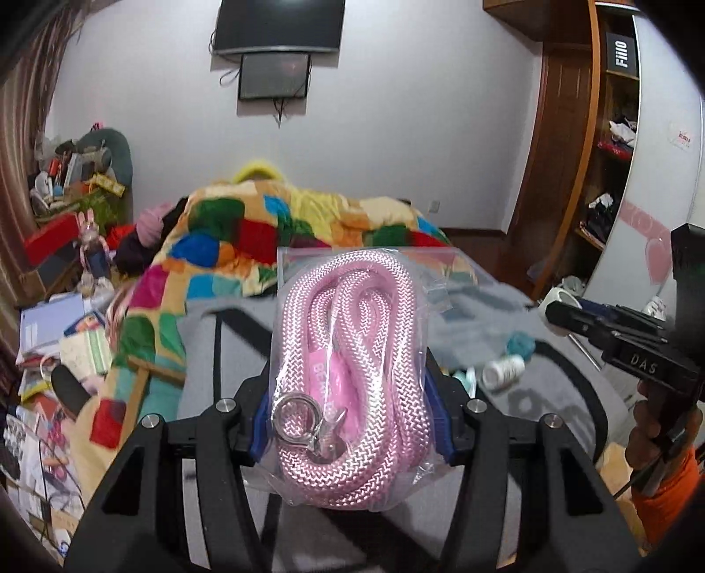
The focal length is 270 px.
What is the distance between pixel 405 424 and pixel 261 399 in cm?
5.0

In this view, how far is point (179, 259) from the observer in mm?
559

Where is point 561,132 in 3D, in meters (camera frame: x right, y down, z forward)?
(1.685, -1.236, 1.425)

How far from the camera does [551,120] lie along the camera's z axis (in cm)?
147.1

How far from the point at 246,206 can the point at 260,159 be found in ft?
3.305

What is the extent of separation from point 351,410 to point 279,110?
5.601 ft

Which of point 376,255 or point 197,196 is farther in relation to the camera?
point 197,196

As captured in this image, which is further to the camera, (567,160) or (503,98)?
(503,98)

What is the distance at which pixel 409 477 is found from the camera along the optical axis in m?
0.080

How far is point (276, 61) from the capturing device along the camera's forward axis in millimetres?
1083

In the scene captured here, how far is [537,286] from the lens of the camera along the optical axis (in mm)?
1347

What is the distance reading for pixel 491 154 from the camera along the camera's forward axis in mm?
1885

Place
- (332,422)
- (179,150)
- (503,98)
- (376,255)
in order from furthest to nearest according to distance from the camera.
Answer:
(503,98)
(179,150)
(376,255)
(332,422)

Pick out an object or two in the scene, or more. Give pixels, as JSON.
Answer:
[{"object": "bagged pink rope", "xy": [353, 374]}]

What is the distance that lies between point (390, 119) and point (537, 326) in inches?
65.81

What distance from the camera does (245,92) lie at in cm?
114.6

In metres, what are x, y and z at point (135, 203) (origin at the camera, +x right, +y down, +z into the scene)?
(-1.446, -0.541, 1.312)

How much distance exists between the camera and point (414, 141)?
1.682 m
